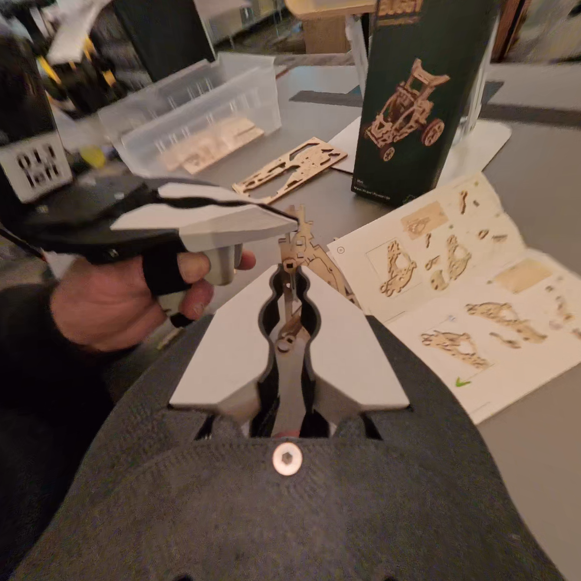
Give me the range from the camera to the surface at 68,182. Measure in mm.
169 millimetres.
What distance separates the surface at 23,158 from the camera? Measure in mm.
137 millimetres.
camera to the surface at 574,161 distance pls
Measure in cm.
27.1 centimetres.
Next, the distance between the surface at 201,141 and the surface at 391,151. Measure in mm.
326 millimetres.
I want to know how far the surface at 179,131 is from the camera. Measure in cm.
38.5 centimetres.
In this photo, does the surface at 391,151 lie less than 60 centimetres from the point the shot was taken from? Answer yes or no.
Yes.
